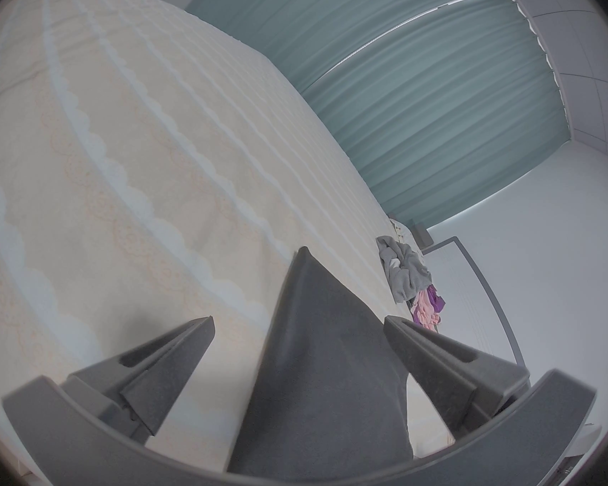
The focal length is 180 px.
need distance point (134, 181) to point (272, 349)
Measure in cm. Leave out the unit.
15.3
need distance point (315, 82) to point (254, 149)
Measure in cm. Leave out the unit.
141.2
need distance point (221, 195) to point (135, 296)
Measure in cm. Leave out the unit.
10.9
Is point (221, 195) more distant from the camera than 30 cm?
No
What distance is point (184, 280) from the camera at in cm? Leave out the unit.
10.2
